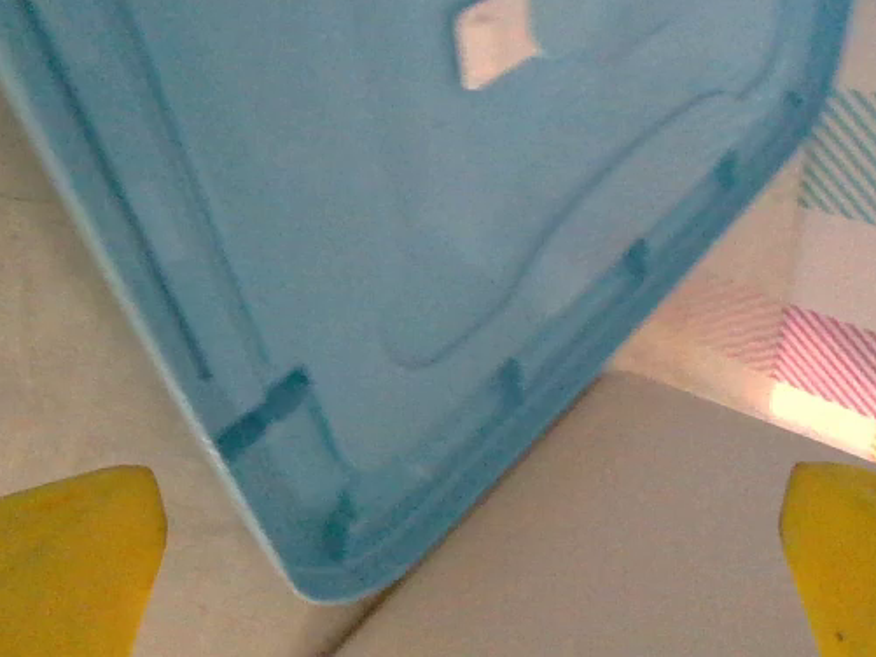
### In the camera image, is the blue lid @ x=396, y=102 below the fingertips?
No

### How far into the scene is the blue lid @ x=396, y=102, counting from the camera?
About 14.8 centimetres

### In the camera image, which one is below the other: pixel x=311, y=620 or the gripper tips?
Pixel x=311, y=620

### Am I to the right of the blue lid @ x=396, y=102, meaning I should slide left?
Yes

